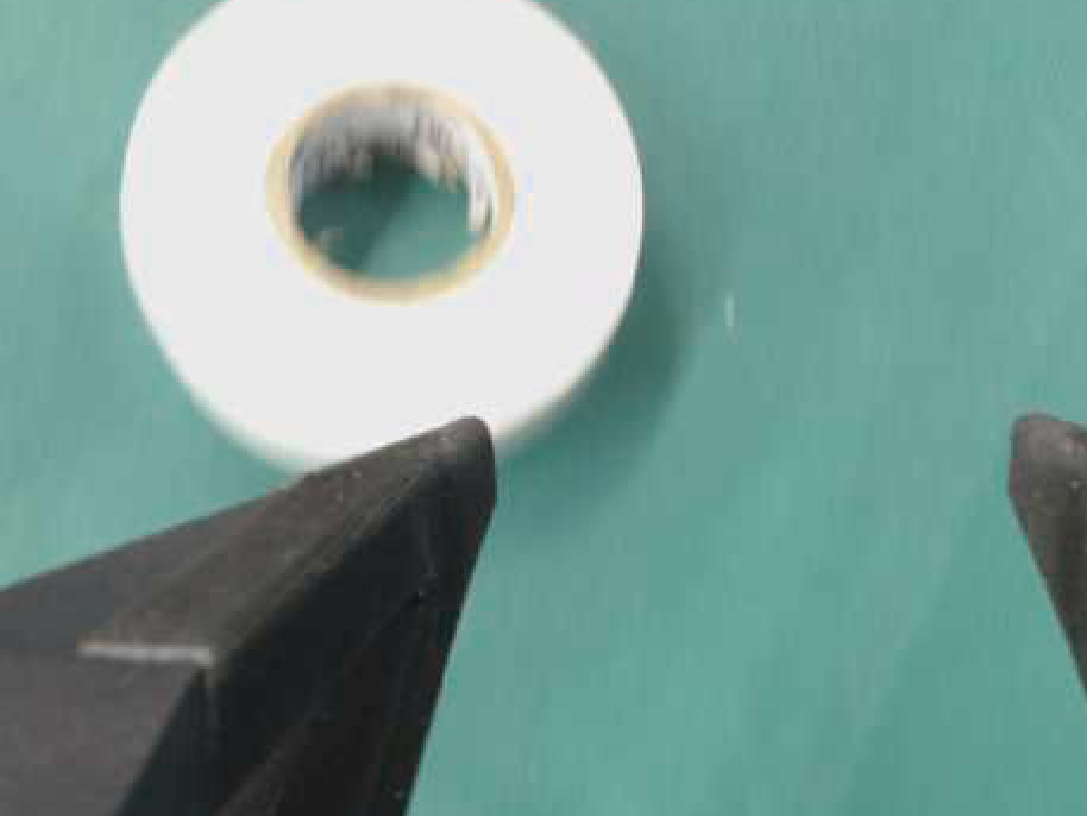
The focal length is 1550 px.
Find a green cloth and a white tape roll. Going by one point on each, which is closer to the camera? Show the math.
Green cloth: at (1026, 110), depth ~ 27.3 cm
White tape roll: at (417, 60), depth ~ 23.6 cm
Compare the depths: 23.6 < 27.3
Closer to the camera: white tape roll
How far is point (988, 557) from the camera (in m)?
0.248
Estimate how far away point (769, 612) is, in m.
0.240
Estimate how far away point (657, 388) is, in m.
0.248
